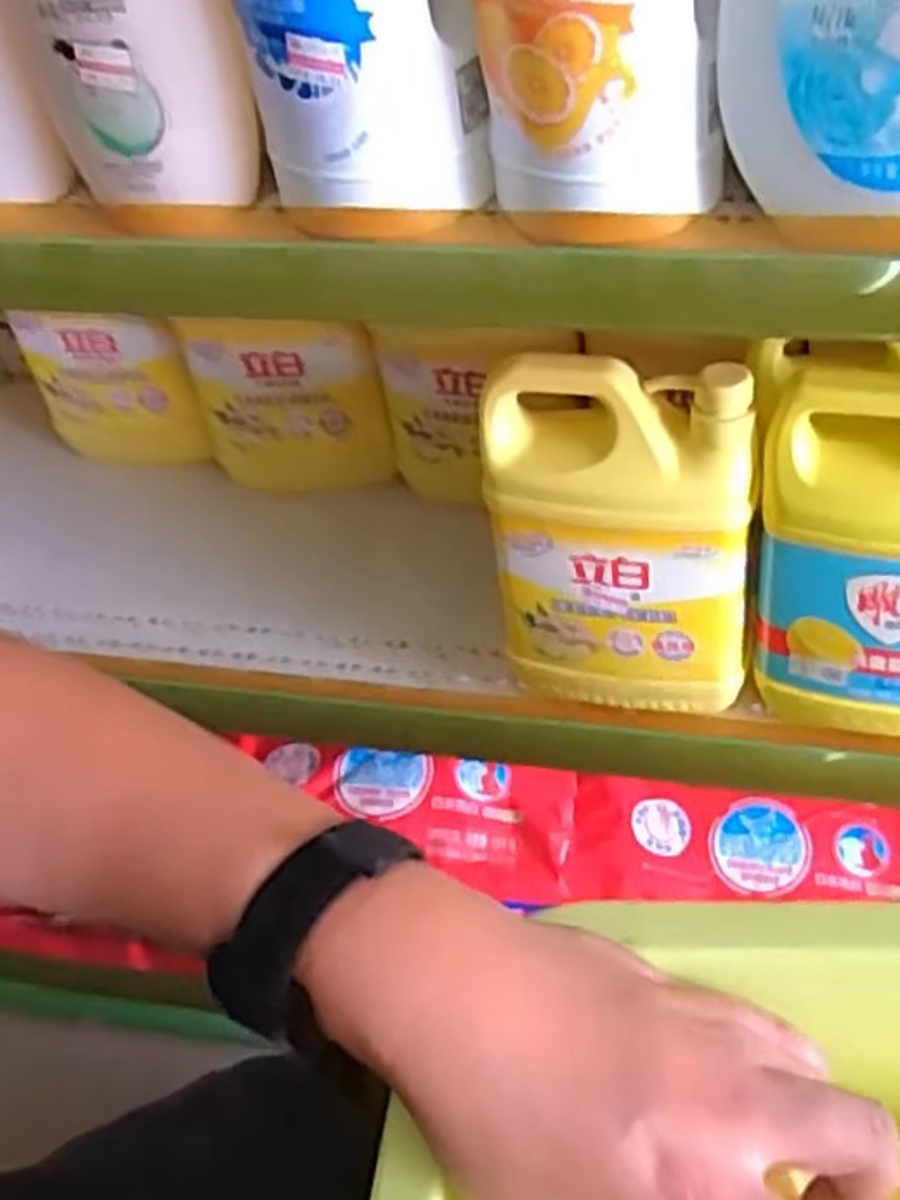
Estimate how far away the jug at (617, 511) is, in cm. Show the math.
Edge pixels: (617, 358), (617, 708)
Actual span ~ 19.4 cm
Span in pixels = 708 - 358 = 350 px
Focal length ~ 1110 px
Depth = focal length * actual span / span in pixels = 1110 * 19.4 / 350 = 61.5 cm
